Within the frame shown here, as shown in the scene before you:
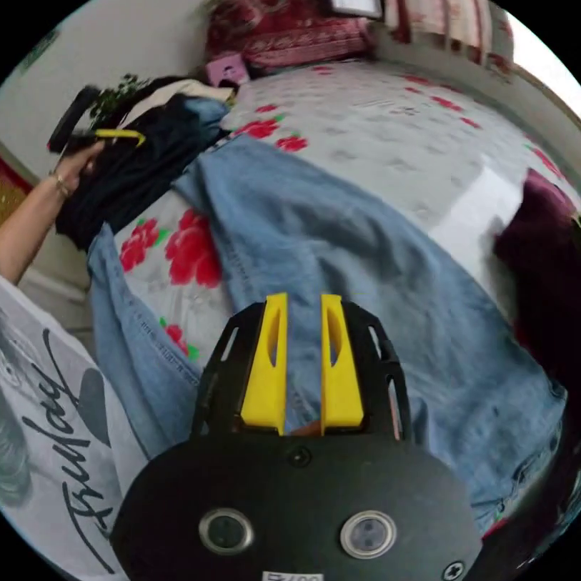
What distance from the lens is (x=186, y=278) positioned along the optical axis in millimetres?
267

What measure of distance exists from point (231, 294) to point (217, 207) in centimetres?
14.3

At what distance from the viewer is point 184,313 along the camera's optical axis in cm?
24.6

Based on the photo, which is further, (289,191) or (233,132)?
(233,132)

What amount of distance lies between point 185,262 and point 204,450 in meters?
0.28

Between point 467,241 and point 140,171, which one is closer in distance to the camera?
point 467,241

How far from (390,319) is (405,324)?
0.059 ft

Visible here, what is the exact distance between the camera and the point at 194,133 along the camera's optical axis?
1.238ft

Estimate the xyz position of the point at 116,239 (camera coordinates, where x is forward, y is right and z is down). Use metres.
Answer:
(0.360, -0.407, -0.124)

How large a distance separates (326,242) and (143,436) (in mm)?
351

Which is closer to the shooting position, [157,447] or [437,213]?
[157,447]

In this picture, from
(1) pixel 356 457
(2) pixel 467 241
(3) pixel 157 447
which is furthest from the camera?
(2) pixel 467 241

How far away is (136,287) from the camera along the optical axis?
11.21 inches

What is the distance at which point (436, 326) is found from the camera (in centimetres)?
18.7

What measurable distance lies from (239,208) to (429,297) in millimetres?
286

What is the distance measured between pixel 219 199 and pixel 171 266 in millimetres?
131

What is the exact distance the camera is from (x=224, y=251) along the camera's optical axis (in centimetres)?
26.1

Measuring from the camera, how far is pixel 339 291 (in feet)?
0.73

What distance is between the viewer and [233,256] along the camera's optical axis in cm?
25.5

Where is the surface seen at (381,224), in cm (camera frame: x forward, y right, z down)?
(23.3, 11.4, -8.4)

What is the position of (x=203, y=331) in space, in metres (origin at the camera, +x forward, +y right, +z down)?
(0.231, -0.107, 0.049)

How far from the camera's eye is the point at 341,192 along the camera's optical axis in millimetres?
277

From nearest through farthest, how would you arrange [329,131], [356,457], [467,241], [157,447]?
[356,457]
[157,447]
[467,241]
[329,131]
